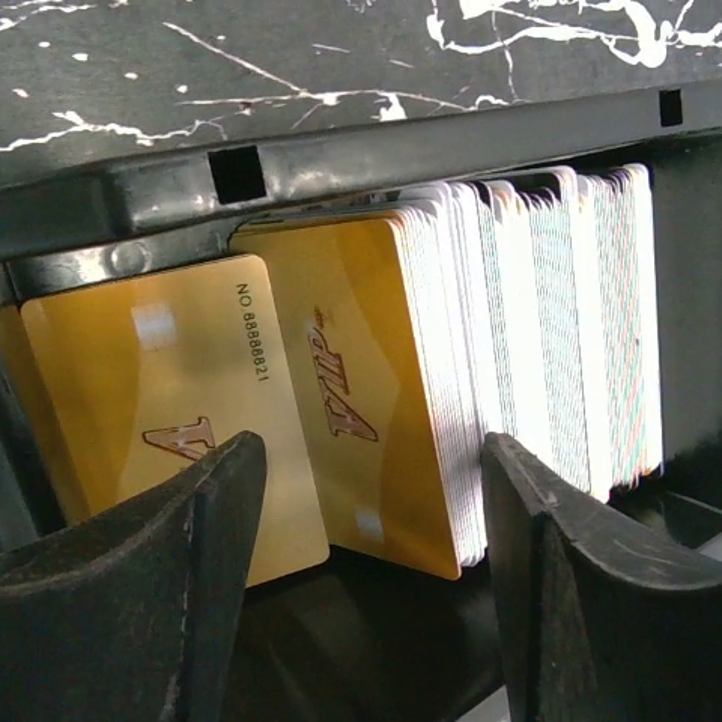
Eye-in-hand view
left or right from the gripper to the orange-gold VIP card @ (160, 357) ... Left.
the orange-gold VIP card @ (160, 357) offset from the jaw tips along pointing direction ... 1.5 cm.
